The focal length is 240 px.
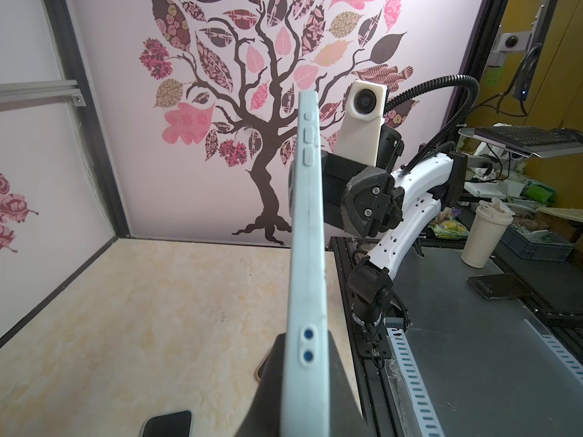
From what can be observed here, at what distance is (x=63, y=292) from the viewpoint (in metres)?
0.631

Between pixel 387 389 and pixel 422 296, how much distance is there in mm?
288

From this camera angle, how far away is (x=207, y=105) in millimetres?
717

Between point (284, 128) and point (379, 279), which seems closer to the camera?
point (379, 279)

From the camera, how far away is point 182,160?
0.792 m

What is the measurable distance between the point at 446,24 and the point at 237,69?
1.869 feet

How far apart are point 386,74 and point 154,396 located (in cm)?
87.1

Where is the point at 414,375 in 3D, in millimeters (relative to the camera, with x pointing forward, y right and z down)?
(497, 249, 295)

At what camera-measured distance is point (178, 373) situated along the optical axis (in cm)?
48.5

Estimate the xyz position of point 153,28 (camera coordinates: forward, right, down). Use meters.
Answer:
(0.637, -0.364, -0.468)

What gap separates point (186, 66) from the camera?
0.674m

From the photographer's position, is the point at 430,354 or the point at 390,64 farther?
the point at 390,64

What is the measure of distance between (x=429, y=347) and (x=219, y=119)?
0.783m

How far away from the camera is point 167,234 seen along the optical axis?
91.2 centimetres

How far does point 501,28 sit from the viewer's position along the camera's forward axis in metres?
0.627

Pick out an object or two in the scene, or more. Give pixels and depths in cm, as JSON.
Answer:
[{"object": "phone case", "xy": [306, 246], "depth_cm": 7.6}]

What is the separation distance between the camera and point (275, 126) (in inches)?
29.01

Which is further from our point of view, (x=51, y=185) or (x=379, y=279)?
(x=51, y=185)
